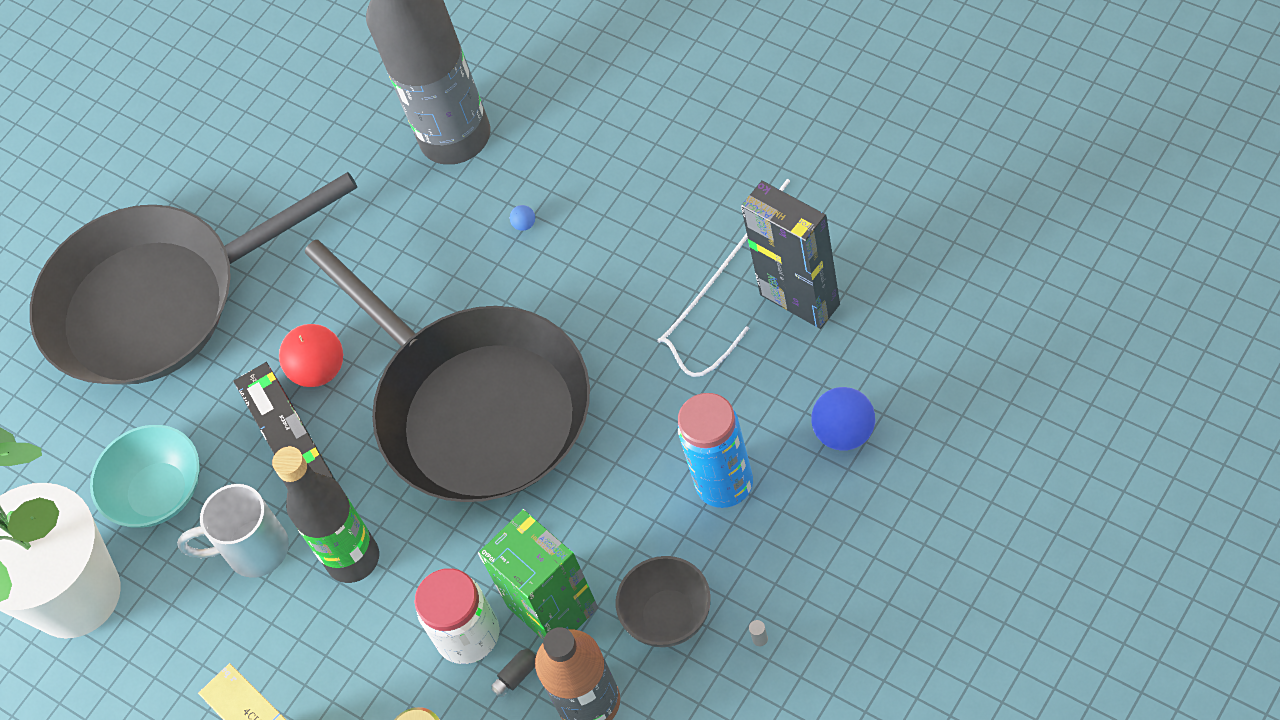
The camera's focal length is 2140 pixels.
Question: What's the distance from my viewpoint to the spot at (1109, 18)?
Options: 1.29 meters | 2.47 meters
Answer: 2.47 meters

Question: Judging from the image, how far is the bottle at (326, 519) from the box at (538, 576)?
Options: 0.23 meters | 0.40 meters
Answer: 0.23 meters

Question: I'd like the distance from the camera to the bowl at (663, 601).
Options: 2.20 meters | 12.23 meters | 6.90 meters | 3.89 meters
Answer: 2.20 meters

Question: depth of the spot at (122, 373)
Options: 4.83 meters | 2.44 meters | 1.24 meters
Answer: 2.44 meters

Question: What is the true 3D distance from the bowl at (663, 601) to the spot at (455, 42)?
Options: 1.44 meters | 0.67 meters
Answer: 0.67 meters

Question: please estimate depth for the bottle at (326, 519)
Options: 1.13 meters | 2.15 meters
Answer: 2.15 meters

Question: Determine the distance from the spot at (1216, 329) to the spot at (122, 373).
Options: 1.22 meters | 0.33 meters | 0.63 meters
Answer: 1.22 meters

